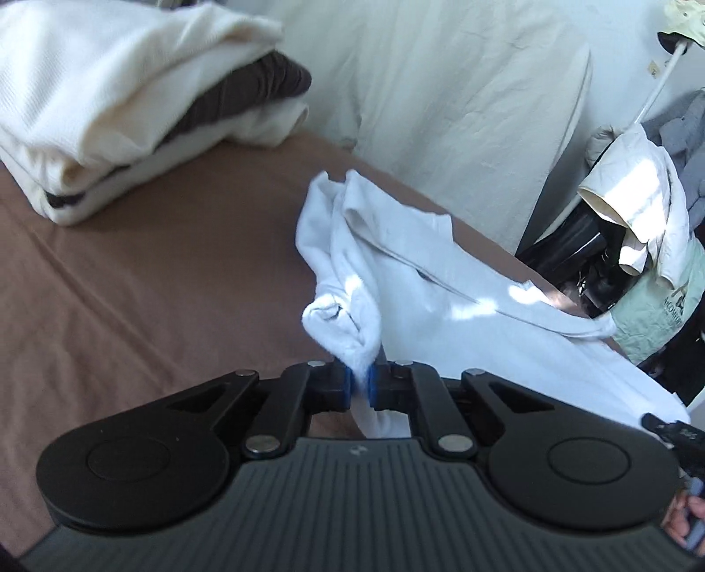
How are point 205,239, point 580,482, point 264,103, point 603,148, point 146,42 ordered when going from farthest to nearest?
point 603,148, point 264,103, point 205,239, point 146,42, point 580,482

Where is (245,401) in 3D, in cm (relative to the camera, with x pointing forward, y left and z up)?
(8.0, 3.0, -3.4)

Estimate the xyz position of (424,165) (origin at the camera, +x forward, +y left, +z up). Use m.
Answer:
(0.651, -0.144, 0.235)

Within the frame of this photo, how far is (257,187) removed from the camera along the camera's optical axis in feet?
0.97

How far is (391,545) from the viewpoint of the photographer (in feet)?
0.12

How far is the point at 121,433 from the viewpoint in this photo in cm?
5.3

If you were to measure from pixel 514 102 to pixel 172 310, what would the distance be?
0.73 meters

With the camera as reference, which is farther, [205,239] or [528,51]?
[528,51]

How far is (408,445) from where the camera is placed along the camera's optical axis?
6.1 cm

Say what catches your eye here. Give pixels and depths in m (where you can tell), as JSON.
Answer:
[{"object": "brown bedsheet", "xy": [154, 273], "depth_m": 0.178}, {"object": "white sweatshirt", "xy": [423, 282]}, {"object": "white pillow", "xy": [441, 88], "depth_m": 0.561}]

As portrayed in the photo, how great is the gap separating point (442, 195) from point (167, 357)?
0.64 meters

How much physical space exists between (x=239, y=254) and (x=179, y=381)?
0.358ft

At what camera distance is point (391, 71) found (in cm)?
54.7

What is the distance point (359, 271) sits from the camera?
0.566 feet

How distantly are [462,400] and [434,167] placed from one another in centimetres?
63.8

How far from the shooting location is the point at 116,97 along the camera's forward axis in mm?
108

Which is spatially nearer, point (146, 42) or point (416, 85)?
point (146, 42)

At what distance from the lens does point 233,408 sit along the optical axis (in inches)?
2.88
